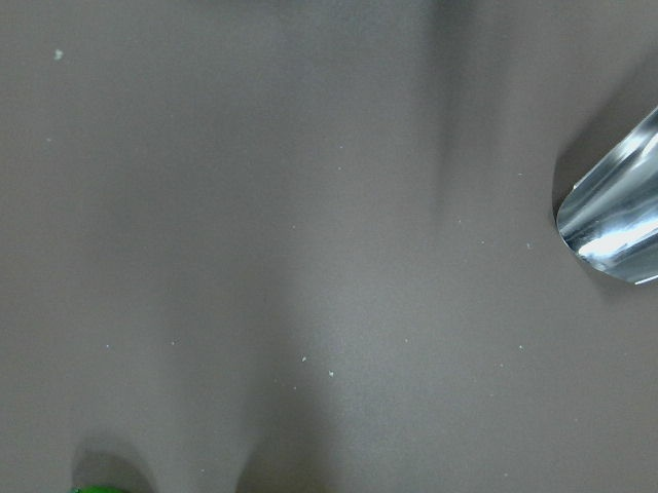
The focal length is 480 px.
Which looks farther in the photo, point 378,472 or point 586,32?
point 378,472

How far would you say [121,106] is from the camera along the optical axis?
276 millimetres

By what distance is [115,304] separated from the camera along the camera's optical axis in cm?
29.4

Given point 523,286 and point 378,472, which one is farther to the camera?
point 378,472

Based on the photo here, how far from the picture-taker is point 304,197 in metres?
0.281

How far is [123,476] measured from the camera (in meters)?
0.311

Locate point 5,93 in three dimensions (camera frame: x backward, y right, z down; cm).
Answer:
(-27.6, -18.9, -8.8)

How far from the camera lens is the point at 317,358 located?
29.6cm

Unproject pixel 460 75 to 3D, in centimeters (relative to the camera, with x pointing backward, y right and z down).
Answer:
(-26.9, 7.3, -9.6)

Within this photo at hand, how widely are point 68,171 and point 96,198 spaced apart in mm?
23

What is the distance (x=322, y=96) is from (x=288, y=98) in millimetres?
20

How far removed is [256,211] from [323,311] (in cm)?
7.4

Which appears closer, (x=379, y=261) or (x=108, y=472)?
(x=379, y=261)

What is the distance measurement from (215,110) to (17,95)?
4.56 inches

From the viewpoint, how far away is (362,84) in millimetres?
271

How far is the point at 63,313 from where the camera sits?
0.969 ft

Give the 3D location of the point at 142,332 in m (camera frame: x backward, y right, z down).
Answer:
(-0.296, -0.117, 0.055)

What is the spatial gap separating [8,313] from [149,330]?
0.292ft

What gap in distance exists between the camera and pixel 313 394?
0.300m

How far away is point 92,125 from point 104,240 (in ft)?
0.223

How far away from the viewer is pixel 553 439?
0.989 ft
